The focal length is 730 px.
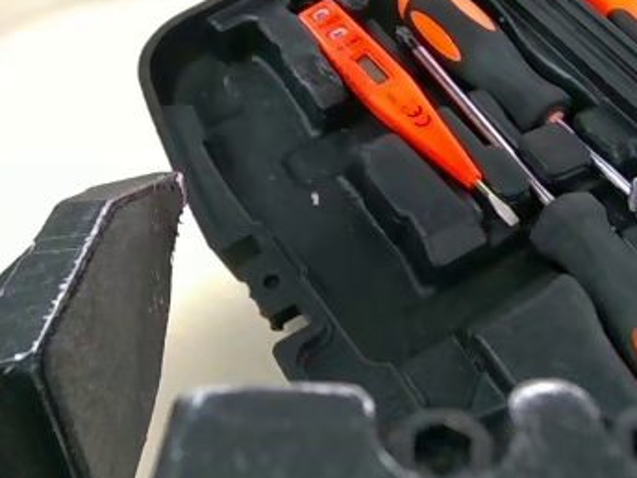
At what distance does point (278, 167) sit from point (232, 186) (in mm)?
18

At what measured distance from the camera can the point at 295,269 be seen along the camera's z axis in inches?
8.58

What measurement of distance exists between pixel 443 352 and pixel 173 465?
16.5 cm

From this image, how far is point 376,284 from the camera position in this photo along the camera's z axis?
230 mm

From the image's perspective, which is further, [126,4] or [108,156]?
[126,4]

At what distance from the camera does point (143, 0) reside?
1.068ft

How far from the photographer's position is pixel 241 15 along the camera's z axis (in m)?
0.278

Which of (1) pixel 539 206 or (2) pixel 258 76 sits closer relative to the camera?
(1) pixel 539 206

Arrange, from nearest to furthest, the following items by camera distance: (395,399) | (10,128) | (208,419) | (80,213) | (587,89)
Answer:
(208,419), (80,213), (395,399), (587,89), (10,128)

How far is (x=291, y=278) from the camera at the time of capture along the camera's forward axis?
0.695 ft

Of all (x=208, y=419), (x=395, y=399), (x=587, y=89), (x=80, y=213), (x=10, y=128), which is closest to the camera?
(x=208, y=419)

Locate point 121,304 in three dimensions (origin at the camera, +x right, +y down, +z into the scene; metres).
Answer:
(-0.020, 0.007, 0.078)

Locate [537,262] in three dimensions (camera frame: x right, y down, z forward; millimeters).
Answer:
(67, 7, 222)

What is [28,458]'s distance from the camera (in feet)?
0.211

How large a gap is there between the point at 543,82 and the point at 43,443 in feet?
0.724

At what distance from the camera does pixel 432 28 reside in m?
0.267

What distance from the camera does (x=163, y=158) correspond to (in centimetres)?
27.4

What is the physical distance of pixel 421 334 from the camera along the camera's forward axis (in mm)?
218

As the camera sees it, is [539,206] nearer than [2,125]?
Yes

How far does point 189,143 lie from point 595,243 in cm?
13.3

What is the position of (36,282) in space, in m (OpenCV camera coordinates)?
(-0.025, 0.004, 0.067)

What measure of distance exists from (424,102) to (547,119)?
0.138ft

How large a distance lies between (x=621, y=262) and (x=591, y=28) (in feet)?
0.304
